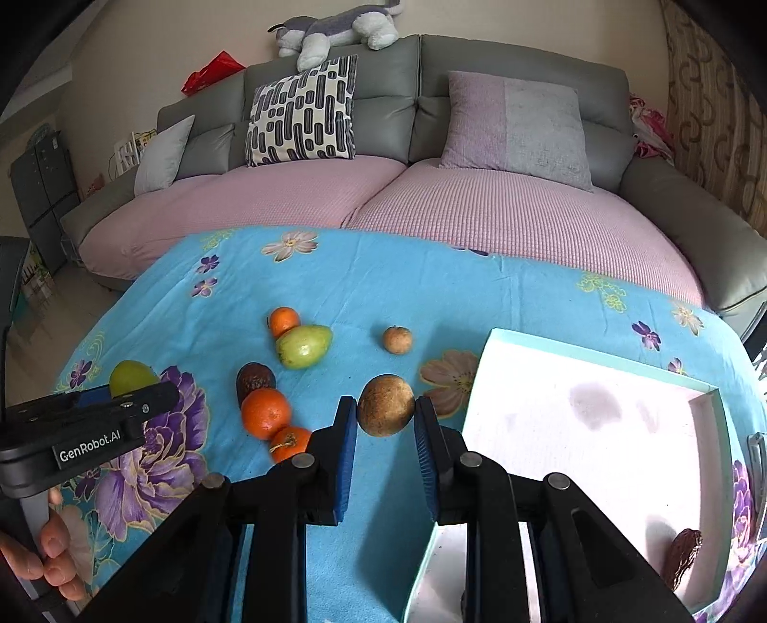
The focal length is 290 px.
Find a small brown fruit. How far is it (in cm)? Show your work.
Position in the image: (397, 339)
Edge pixels: (381, 340), (413, 340)
Size in pixels = 413 − 381 = 32 px
Actual size ≈ 2.7 cm
Depth = focal length × actual size / size in pixels = 290 × 2.7 / 32 = 24.5 cm
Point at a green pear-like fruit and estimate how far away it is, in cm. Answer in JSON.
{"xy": [303, 346], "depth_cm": 23.9}
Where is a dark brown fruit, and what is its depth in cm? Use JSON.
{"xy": [254, 377], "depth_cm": 21.6}
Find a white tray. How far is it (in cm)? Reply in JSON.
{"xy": [590, 432], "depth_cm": 18.0}
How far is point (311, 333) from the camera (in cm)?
24.4
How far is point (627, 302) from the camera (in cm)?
27.9
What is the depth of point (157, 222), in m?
0.642
